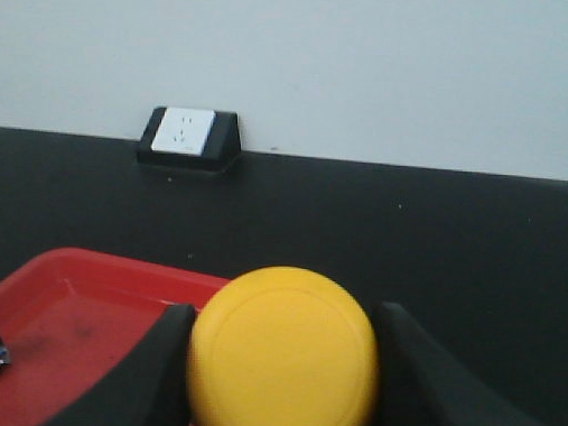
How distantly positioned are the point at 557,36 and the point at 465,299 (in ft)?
1.226

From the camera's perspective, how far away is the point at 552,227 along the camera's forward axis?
68.6cm

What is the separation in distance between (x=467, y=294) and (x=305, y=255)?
184 millimetres

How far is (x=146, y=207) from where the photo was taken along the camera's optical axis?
772mm

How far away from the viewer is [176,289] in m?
0.574

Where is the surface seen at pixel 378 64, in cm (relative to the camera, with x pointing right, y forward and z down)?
(13.4, 79.1, -21.2)

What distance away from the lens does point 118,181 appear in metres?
0.849

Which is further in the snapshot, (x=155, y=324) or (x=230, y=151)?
(x=230, y=151)

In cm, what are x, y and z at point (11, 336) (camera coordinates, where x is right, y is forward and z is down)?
(-26.6, 54.8, 12.1)

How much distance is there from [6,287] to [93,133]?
0.500 meters

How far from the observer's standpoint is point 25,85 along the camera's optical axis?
1.011m

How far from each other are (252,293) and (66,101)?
992 millimetres

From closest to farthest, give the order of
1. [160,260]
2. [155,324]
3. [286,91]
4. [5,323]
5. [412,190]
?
1. [155,324]
2. [5,323]
3. [160,260]
4. [412,190]
5. [286,91]

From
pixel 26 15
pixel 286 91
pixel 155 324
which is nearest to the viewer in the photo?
pixel 155 324

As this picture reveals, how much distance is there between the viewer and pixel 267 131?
2.954ft

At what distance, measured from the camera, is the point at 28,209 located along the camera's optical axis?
0.783m

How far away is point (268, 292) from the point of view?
0.109 m

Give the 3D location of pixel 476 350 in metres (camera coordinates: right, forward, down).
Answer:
(0.176, 0.512, 0.126)

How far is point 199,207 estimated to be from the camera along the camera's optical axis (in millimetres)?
765

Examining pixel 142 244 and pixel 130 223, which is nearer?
pixel 142 244

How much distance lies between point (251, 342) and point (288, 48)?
76.7cm

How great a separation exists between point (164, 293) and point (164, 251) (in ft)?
0.332

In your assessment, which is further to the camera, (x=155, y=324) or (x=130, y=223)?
(x=130, y=223)
